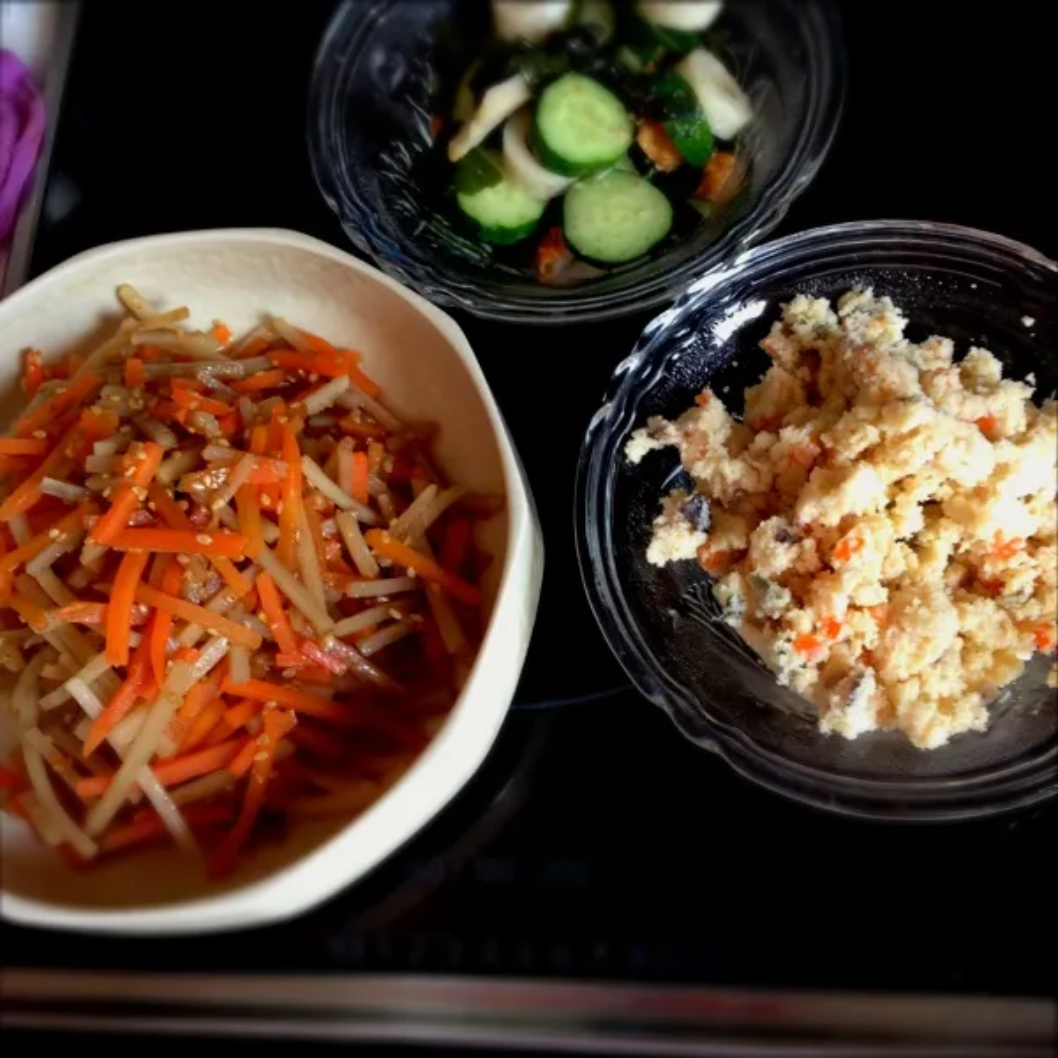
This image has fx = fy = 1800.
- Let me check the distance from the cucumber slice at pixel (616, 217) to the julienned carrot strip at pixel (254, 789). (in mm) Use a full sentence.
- A straight line from the cucumber slice at pixel (616, 217) to the julienned carrot strip at pixel (254, 789) would be 172 millimetres long.
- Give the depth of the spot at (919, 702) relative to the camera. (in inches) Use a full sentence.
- The spot at (919, 702) appears at a camera distance of 16.7 inches.
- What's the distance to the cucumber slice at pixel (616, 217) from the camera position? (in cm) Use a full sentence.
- Measured from the camera, the cucumber slice at pixel (616, 217) is 46.8 centimetres away.
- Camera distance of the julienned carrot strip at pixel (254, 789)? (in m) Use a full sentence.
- Seen from the camera, the julienned carrot strip at pixel (254, 789) lies at a depth of 0.444 metres.
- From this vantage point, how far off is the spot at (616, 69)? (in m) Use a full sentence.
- The camera sees the spot at (616, 69) at a depth of 0.457 metres.
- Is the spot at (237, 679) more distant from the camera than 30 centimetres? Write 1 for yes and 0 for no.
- 1
